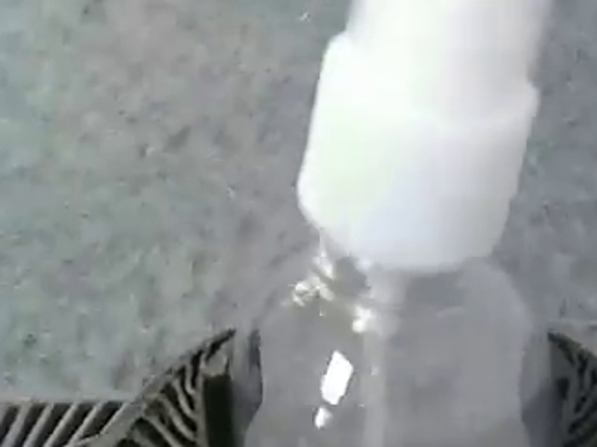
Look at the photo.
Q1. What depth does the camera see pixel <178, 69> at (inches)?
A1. Roughly 16.6 inches.

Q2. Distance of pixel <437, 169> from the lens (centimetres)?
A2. 8.7 centimetres from the camera.

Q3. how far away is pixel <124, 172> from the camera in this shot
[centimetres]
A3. Looks like 39.1 centimetres.

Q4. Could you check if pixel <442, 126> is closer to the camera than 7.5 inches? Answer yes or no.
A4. Yes.

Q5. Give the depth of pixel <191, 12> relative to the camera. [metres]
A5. Pixel <191, 12> sits about 0.442 metres away.

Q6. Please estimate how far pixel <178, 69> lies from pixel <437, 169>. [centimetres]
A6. Roughly 34.9 centimetres.

